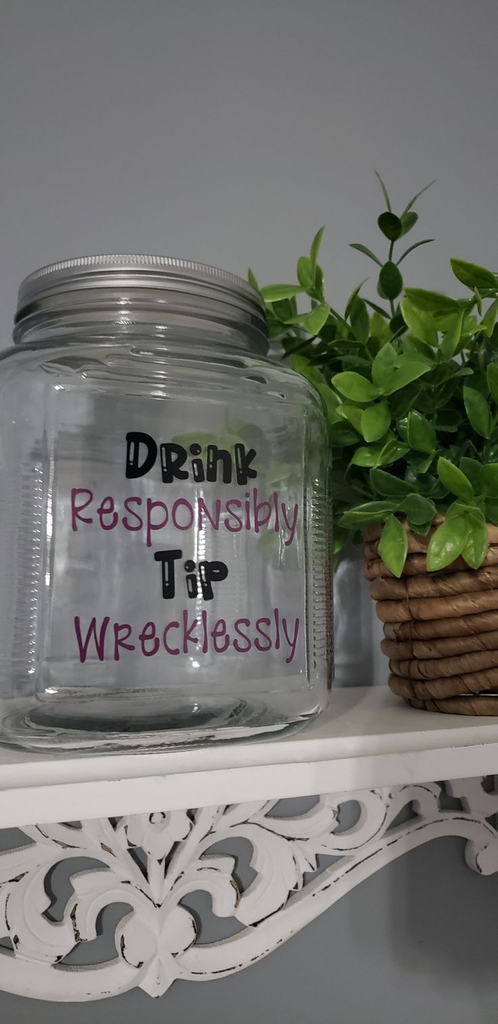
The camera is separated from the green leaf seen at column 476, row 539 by 0.45 metres.
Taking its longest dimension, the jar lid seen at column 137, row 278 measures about 0.11 metres.
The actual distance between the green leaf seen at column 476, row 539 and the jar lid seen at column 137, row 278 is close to 0.21 metres.
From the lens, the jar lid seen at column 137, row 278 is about 0.43 metres away.
